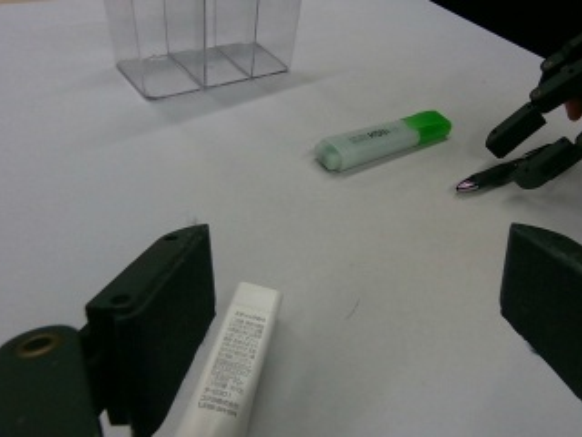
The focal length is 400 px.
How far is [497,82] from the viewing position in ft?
1.311

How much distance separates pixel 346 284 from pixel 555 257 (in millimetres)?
127

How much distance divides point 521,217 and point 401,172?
87 mm

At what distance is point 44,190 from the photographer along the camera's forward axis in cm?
21.3

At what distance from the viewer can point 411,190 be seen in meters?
0.257

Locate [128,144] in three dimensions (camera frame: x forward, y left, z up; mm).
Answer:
(247, 97, 44)

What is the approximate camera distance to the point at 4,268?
18.0cm

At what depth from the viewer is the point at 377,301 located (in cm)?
19.3

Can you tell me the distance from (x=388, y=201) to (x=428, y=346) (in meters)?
0.097

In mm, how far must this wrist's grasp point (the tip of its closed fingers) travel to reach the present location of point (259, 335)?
63

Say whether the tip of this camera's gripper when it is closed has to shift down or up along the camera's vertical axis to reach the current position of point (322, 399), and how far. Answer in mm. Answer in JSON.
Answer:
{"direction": "down", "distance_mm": 65}

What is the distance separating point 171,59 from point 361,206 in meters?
0.159

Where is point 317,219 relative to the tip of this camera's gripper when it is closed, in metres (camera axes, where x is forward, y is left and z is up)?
(0.114, 0.005, 0.007)

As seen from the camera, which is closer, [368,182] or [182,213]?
[182,213]

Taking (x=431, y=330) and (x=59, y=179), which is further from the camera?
(x=59, y=179)

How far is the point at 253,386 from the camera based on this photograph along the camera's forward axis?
139 millimetres

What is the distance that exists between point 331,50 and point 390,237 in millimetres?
242

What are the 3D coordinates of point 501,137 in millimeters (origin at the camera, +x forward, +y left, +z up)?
(270, -150, 58)

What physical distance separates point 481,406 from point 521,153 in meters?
0.226

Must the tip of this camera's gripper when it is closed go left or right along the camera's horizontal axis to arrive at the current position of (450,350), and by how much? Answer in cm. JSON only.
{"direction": "right", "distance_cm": 5.5}

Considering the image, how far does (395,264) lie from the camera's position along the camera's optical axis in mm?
211

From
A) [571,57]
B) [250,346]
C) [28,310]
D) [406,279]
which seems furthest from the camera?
[571,57]

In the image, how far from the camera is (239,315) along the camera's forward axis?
157 mm

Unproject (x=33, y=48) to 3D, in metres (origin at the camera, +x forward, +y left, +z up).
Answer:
(0.306, 0.187, 0.125)

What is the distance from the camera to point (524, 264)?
0.085 meters

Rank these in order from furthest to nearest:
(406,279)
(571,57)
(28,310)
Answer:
(571,57) > (406,279) > (28,310)
